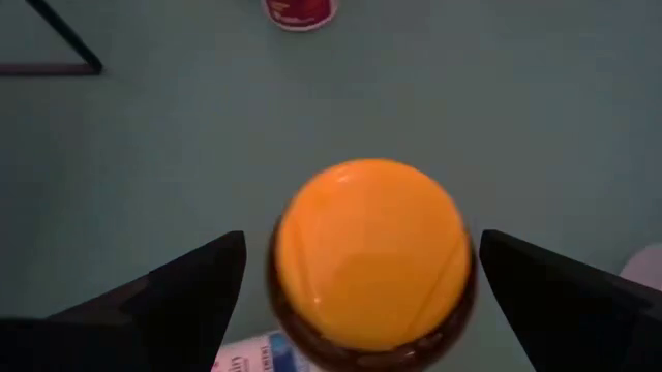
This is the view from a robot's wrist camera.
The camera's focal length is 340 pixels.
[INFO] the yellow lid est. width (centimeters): 4.8
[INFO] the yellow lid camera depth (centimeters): 8.1
